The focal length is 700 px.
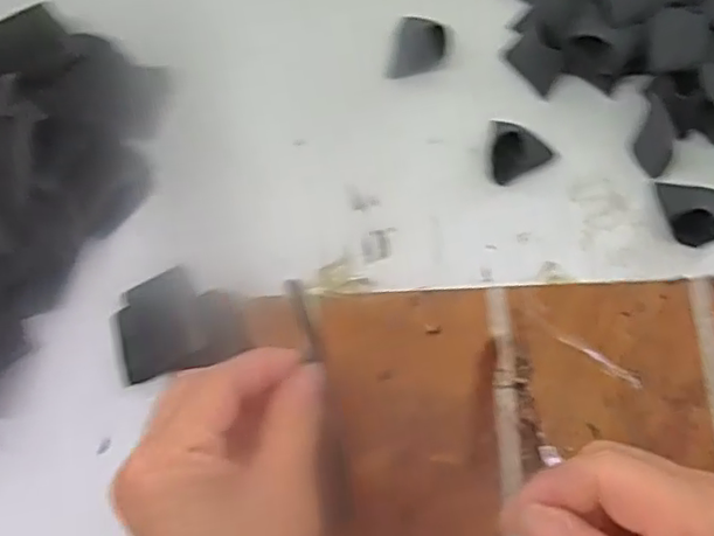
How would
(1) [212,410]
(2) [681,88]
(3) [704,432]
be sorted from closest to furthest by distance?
(1) [212,410] < (3) [704,432] < (2) [681,88]

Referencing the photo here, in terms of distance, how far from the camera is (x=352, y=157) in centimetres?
42.7

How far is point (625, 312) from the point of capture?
1.199 ft

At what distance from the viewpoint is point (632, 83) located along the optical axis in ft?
1.383

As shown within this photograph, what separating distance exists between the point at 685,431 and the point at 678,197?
130 millimetres

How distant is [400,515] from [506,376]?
0.280 ft

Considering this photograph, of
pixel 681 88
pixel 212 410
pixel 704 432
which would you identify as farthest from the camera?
pixel 681 88

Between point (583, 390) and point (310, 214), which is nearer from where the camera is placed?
point (583, 390)

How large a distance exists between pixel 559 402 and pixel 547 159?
145 millimetres

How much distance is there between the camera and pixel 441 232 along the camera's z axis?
1.326ft

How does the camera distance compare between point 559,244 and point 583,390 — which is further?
point 559,244

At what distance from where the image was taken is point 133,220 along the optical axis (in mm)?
424

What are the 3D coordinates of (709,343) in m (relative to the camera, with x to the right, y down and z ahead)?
(0.184, 0.040, 0.356)

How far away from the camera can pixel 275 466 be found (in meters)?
0.247

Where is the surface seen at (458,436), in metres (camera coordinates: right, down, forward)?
(0.051, 0.083, 0.354)

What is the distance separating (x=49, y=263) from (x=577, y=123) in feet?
1.042

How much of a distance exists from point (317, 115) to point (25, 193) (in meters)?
0.171

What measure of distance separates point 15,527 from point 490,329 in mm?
262

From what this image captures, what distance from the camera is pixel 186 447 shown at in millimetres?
236

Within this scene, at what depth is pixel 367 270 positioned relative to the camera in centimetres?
40.2

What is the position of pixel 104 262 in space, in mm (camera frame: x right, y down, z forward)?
(-143, -4, 417)

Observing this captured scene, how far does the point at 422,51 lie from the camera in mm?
437

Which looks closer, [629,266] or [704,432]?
[704,432]
